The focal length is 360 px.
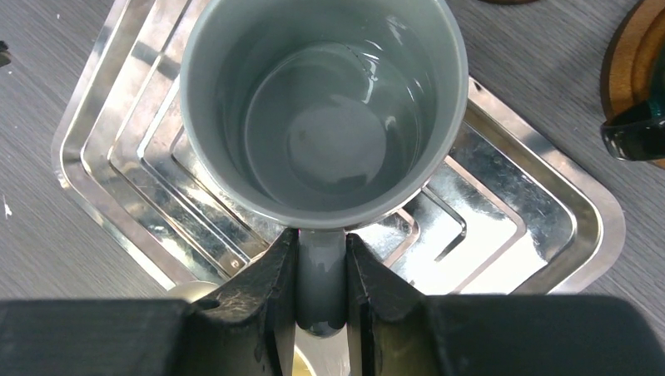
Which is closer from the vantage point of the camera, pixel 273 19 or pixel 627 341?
pixel 627 341

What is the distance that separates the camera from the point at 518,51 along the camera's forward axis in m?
0.201

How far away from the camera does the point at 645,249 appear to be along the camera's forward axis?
20.2 centimetres

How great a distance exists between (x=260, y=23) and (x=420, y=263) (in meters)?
0.175

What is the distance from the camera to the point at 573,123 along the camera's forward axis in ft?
0.658

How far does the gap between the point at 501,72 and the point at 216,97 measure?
16.2 centimetres

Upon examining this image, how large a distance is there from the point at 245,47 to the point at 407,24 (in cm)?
5.6

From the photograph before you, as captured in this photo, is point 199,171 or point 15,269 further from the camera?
point 15,269

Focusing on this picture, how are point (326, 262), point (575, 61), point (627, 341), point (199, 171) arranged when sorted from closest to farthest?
point (627, 341)
point (326, 262)
point (575, 61)
point (199, 171)

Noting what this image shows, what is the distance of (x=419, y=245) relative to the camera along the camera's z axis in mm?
235

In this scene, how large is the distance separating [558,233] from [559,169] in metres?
0.038

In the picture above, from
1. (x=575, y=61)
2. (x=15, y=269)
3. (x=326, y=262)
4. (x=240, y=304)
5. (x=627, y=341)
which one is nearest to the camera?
(x=627, y=341)

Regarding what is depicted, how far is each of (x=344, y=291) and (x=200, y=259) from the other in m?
0.198

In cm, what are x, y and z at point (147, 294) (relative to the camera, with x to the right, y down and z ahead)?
(-15.9, 9.2, 30.4)

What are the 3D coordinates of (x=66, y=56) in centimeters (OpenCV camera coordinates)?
(-21.1, -10.4, 28.2)

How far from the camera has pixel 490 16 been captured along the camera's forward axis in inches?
7.95

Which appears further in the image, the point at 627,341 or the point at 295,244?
the point at 295,244

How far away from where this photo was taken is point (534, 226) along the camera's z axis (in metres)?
0.215

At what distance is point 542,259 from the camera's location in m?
0.217

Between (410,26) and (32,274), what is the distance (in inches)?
15.99

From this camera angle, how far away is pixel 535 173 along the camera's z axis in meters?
0.209

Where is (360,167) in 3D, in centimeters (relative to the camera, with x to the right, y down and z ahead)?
(1.1, -0.8, 14.7)

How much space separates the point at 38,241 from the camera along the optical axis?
32.8 centimetres
